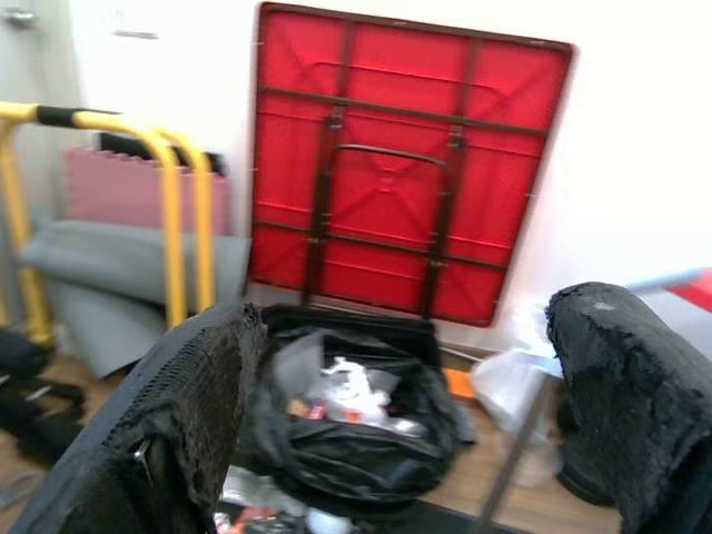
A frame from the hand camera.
Prompt: Estimate the distance between the camera and point (323, 381). (Unit: cm)
Response: ~111.2 cm

Prompt: If I drew a straight line from point (305, 411) to point (607, 374), how long would it be in cm?
Response: ~105.3 cm

Prompt: what depth is point (607, 374) at
(Unit: cm)
Response: ~7.6 cm

Prompt: What's the depth to point (305, 411) in cm?
Response: ~106.4 cm

Prompt: How far is it from point (65, 121) over to point (564, 69) in cm?
Response: ~118.7 cm

Prompt: Farther one, point (570, 73) or point (374, 491)?
Response: point (570, 73)

Prompt: How far is point (323, 381) to point (570, 73) in cm?
Response: ~98.5 cm

Prompt: What's the camera's distance to point (65, 121) in cm?
Response: ~100.0 cm

